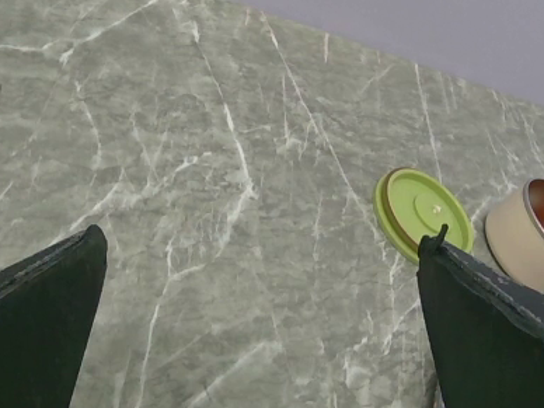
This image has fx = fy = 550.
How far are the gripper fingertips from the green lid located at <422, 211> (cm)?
Approximately 41.3 centimetres
